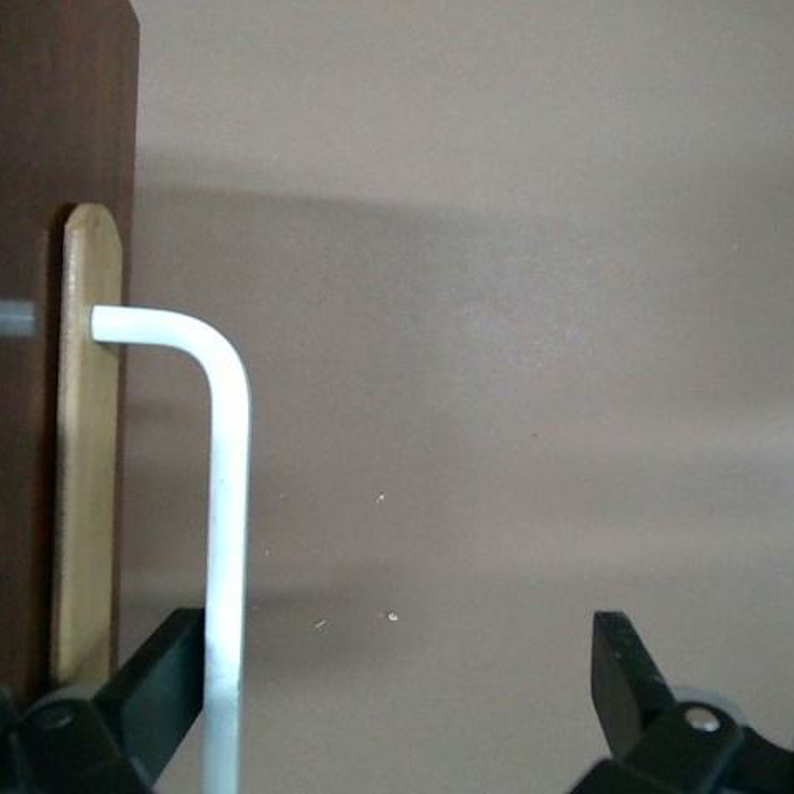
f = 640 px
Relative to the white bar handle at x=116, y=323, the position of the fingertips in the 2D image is lower.
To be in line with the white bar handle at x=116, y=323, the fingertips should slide 0.056 meters left.
